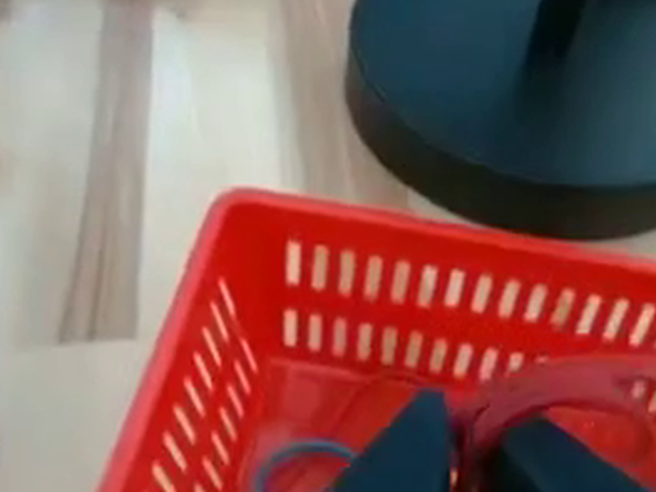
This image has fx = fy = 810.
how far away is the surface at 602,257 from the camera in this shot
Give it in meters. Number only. 0.192
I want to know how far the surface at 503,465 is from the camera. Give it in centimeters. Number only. 8.4
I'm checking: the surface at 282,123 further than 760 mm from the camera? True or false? false
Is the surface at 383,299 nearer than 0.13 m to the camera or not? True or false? false
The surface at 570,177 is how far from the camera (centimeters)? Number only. 25.3
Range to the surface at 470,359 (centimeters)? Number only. 22.2
